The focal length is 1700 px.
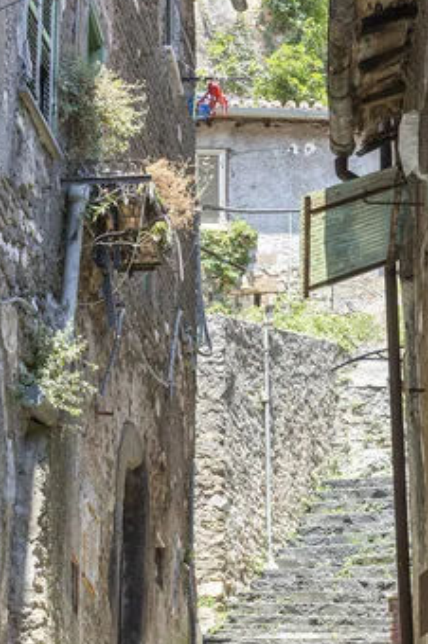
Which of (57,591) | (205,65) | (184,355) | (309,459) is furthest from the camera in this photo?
(205,65)

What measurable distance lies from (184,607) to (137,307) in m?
3.41

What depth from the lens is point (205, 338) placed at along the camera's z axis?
20.3 m

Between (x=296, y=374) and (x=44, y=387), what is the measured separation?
13.5m

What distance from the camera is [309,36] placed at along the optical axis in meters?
34.8

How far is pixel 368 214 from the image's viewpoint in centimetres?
1260

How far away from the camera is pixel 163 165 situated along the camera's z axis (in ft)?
46.3

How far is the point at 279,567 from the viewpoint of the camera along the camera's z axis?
21.4 metres

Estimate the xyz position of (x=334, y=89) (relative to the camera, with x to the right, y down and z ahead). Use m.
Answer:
(0.83, -1.60, 11.71)

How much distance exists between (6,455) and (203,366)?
36.0 ft

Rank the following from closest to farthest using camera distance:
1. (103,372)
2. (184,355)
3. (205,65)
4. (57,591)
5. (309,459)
1. (57,591)
2. (103,372)
3. (184,355)
4. (309,459)
5. (205,65)

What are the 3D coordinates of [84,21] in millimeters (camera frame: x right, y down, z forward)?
(-1057, -2447, 13934)

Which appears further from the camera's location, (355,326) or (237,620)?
(355,326)

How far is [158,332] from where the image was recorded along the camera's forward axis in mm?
16771

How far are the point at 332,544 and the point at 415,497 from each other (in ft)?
30.9

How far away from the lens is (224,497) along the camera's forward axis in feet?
68.9

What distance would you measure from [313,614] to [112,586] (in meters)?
4.64

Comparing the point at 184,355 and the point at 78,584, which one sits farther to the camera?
the point at 184,355

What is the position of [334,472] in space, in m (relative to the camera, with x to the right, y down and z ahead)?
(1.81, 2.27, 25.61)

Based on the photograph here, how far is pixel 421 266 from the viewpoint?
37.0ft

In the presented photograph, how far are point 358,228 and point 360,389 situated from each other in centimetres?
1432

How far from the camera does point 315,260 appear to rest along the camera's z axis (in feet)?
41.7

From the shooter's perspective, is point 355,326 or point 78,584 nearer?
point 78,584
